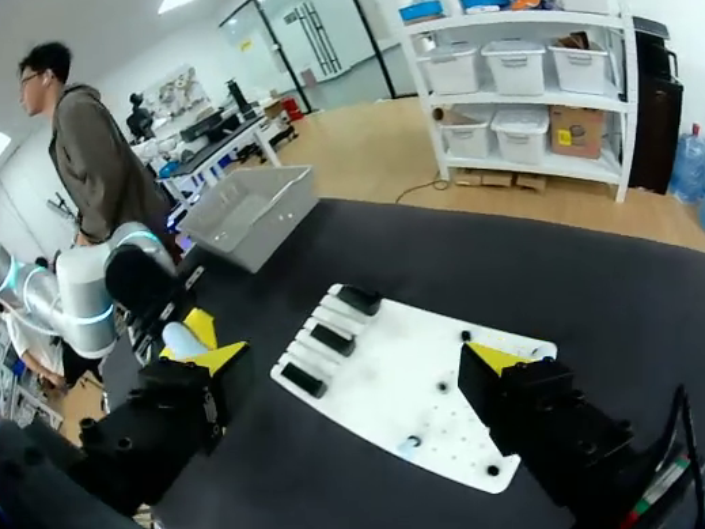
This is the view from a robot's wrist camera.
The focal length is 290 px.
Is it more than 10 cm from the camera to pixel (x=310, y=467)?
yes

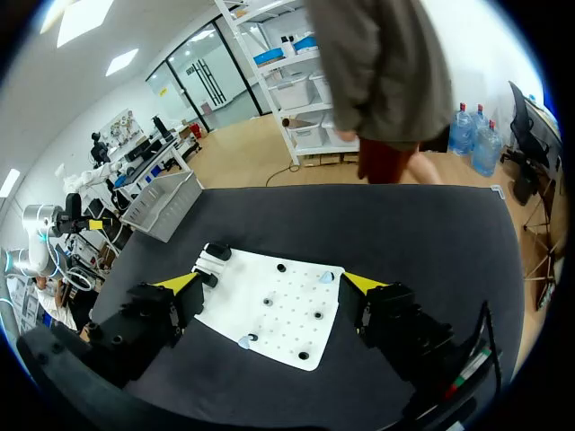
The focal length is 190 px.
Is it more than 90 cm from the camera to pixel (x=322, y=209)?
no

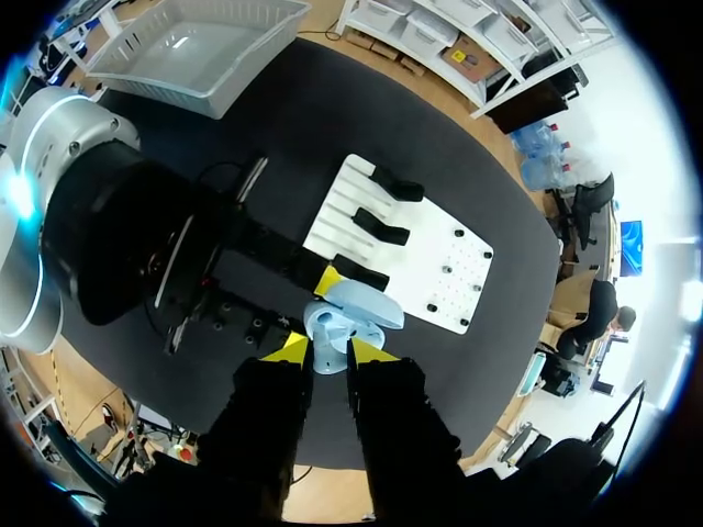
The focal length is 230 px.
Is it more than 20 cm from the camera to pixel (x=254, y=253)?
no

